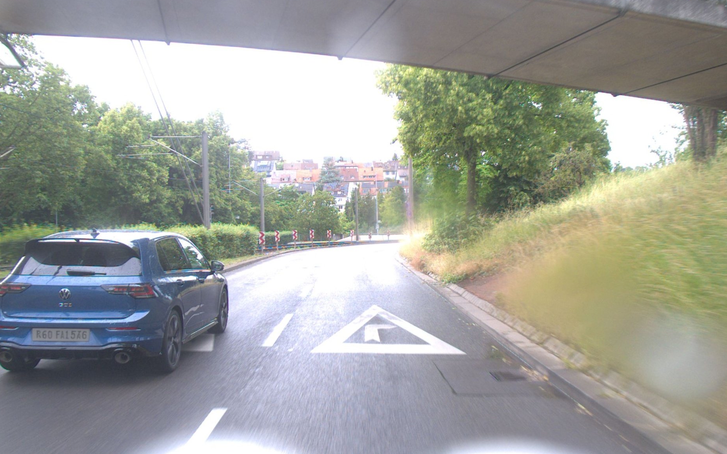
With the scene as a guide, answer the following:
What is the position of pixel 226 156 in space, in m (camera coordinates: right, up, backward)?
(-15.86, 7.72, -73.41)

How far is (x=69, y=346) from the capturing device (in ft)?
17.9

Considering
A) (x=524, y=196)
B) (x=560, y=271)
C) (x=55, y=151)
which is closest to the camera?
(x=560, y=271)

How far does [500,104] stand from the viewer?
65.1 ft

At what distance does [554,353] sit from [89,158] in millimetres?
53867

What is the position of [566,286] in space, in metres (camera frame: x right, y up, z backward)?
(2.77, -0.77, -8.60)

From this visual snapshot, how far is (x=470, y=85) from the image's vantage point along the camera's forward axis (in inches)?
793

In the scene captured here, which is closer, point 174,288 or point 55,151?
point 174,288

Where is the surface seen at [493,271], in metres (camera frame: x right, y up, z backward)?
(3.09, -1.01, -14.97)

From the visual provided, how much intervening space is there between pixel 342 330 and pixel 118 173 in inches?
2076

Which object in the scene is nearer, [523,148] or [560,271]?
[560,271]

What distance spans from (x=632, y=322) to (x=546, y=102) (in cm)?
1587

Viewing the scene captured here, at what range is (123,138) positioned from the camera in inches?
2159

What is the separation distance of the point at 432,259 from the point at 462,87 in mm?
5184

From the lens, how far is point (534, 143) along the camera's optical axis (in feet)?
65.0

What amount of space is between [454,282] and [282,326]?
6.35 meters

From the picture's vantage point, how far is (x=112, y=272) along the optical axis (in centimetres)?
568

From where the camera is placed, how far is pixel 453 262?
1694cm

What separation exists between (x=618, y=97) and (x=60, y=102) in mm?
41510

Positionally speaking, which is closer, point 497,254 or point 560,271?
point 560,271

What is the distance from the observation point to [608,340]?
21.6ft

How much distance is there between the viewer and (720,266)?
240 inches

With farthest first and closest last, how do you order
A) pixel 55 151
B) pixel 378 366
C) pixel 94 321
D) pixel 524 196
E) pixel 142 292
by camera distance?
pixel 55 151, pixel 524 196, pixel 378 366, pixel 142 292, pixel 94 321
